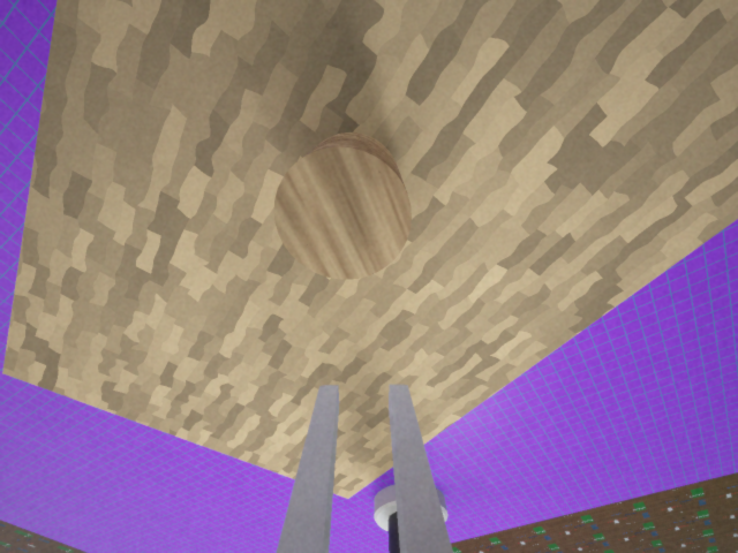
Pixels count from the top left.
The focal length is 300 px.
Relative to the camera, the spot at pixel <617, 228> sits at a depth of 20.2 cm.
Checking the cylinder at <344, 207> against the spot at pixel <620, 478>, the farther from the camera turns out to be the spot at pixel <620, 478>.
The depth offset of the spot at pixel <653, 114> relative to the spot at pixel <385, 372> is -10.4 cm.
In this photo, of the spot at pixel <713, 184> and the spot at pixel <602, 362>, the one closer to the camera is the spot at pixel <713, 184>.
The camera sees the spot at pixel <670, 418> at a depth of 29.9 cm.
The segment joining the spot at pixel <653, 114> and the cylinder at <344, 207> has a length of 18.2 cm.
